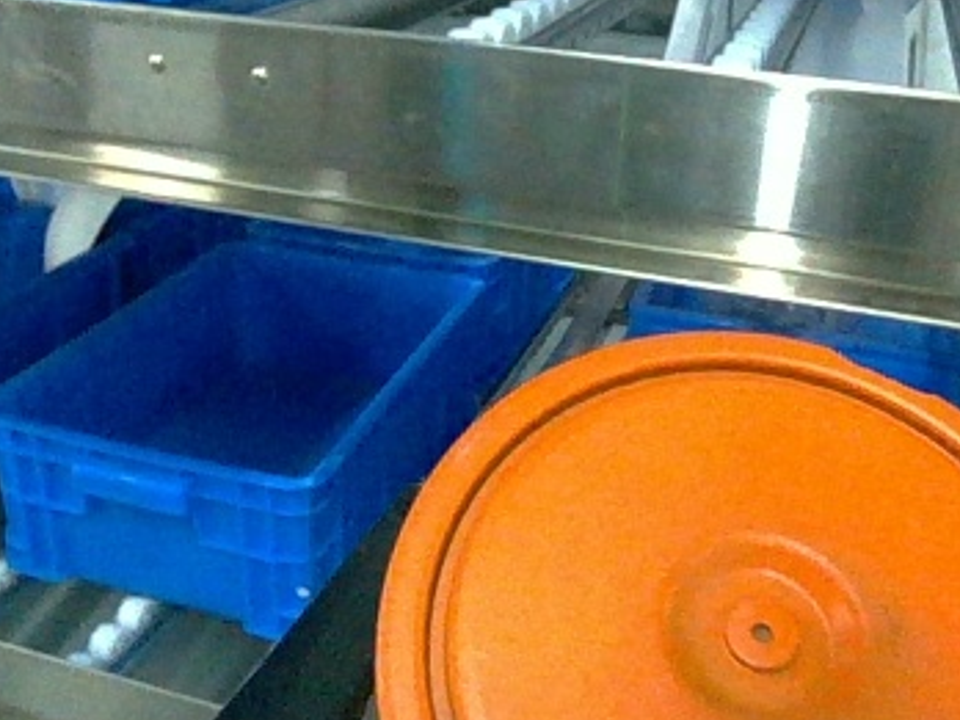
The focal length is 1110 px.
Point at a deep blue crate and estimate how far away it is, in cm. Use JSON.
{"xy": [249, 357], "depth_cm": 134.6}
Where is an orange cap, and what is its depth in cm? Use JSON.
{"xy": [729, 622], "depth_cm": 6.6}
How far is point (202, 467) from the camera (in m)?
0.869
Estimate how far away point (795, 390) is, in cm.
7.3
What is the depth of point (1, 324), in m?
1.126
